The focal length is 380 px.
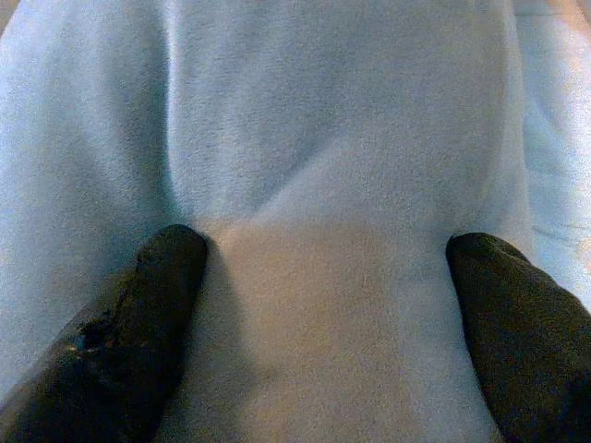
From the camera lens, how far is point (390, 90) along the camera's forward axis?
0.091 meters

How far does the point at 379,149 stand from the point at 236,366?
0.059m

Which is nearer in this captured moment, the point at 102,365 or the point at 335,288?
the point at 102,365

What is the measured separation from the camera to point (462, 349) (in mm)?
85

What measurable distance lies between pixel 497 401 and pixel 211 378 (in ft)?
0.191

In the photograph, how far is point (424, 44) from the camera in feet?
0.305

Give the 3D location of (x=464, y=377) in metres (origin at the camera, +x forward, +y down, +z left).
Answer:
(0.081, 0.035, -0.038)

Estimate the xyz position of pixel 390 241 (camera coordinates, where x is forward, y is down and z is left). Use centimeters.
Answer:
(8.9, 0.6, -2.3)

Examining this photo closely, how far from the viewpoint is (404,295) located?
8.6 centimetres

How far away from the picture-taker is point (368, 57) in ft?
0.297

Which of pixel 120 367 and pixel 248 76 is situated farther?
pixel 248 76

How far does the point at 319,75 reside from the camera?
0.293 ft

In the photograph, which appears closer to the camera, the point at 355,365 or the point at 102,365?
the point at 102,365

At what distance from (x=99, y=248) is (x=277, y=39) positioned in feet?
0.218

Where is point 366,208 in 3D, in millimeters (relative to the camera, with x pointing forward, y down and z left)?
(89, -2, -18)

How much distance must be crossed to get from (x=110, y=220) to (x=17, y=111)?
38 millimetres

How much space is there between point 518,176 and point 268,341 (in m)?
0.088

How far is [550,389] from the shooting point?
62mm

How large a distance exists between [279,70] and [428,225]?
0.053 metres

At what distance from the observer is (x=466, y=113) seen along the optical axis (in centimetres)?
9.6

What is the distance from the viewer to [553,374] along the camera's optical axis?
6.1 cm
